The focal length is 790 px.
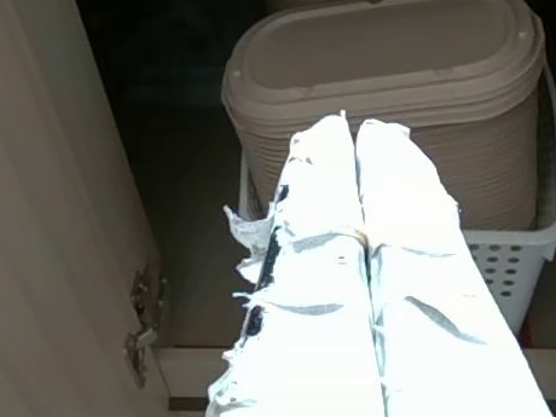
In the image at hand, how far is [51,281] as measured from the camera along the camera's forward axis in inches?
20.54

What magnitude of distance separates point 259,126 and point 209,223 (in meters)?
0.326

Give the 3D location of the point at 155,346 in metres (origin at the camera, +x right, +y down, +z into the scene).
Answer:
(-0.113, 0.127, 0.732)

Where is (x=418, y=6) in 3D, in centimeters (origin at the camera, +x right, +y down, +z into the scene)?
(10.8, -15.5, 59.7)

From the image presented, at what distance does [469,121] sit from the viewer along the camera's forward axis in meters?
0.550

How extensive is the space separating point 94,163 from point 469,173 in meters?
0.280

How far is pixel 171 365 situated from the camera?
2.473ft

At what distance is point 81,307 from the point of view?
1.873 feet

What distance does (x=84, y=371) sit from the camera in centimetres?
57.4

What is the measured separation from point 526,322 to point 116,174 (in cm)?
39.6

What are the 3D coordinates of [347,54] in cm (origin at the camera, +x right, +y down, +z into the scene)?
(5.2, -11.4, 58.0)

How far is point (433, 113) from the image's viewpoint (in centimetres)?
54.8

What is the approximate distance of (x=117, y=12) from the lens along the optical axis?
110.2 centimetres

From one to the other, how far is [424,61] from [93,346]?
32.2cm

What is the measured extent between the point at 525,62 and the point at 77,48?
31.7cm

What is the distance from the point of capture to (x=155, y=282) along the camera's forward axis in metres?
0.731

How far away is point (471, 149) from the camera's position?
56.9cm

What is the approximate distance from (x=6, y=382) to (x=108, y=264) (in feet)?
0.532
